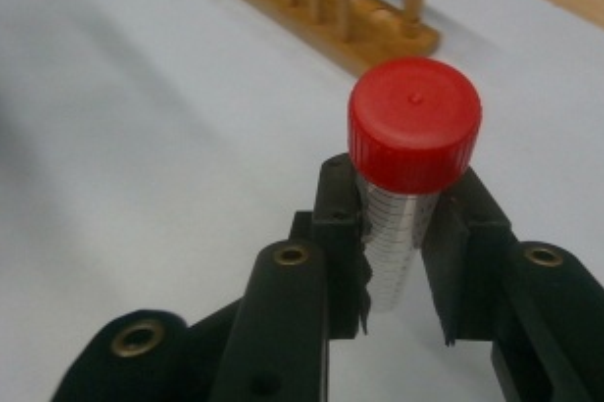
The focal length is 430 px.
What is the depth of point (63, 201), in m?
0.242
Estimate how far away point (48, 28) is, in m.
0.330
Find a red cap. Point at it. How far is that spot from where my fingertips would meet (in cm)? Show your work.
Where the fingertips would meet: at (383, 190), depth ≈ 11.2 cm
Red cap: at (412, 102), depth ≈ 5.7 cm
Ahead = object depth − fingertip depth = 5.7 − 11.2 = -5.5 cm
Right of the fingertips ≈ -0.1 cm
Down from the fingertips ≈ -1.5 cm
Straight-line distance = √(ahead² + right² + down²) = √((-5.5)² + (-0.1)² + (-1.5)²) = 5.7 cm
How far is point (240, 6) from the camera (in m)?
0.350
